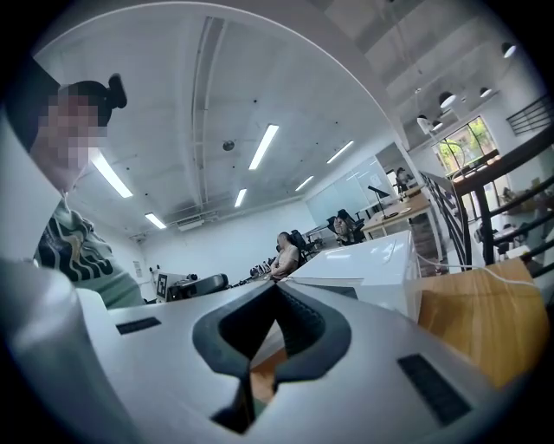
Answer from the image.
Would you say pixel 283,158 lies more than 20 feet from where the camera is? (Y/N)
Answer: N
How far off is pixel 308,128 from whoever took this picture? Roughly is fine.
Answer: approximately 11 feet
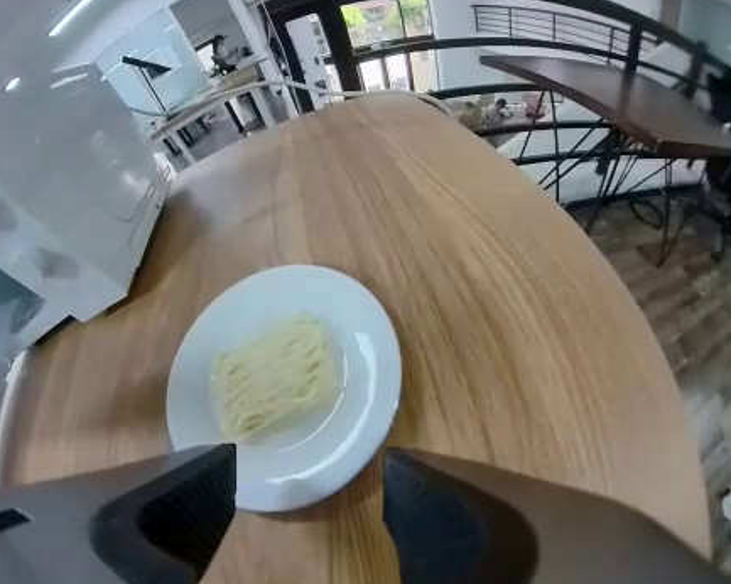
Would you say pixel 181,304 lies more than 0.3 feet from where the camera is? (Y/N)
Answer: Y
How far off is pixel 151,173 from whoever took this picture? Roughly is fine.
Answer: approximately 1 foot
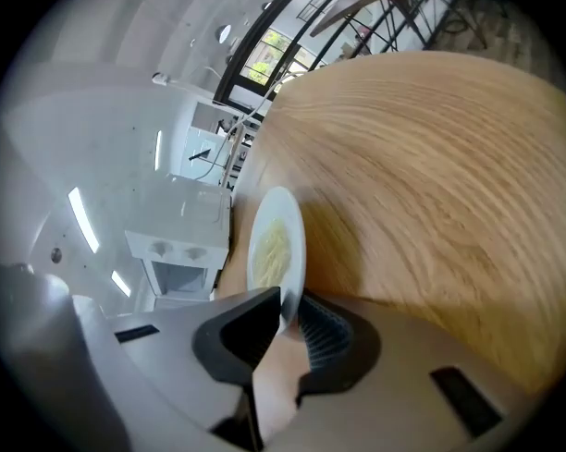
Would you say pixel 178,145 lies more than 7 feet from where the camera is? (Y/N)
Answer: Y
